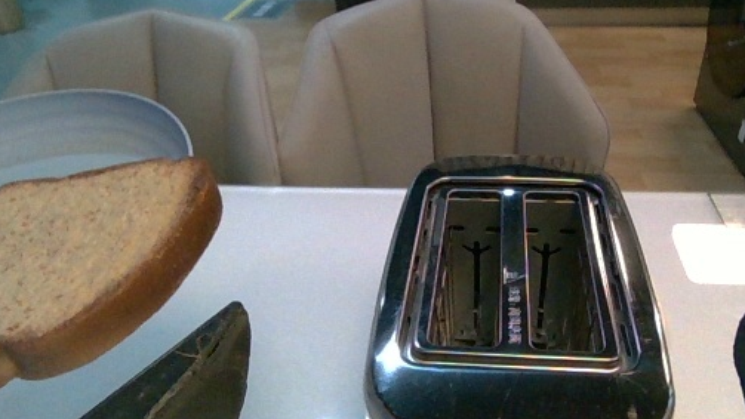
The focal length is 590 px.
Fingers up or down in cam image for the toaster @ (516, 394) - down
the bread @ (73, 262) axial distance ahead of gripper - 94 mm
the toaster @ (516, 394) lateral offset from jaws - 26 mm right
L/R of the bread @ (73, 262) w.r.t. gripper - left
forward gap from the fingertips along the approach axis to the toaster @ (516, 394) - 113 mm
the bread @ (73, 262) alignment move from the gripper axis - 142 mm left and 57 mm down
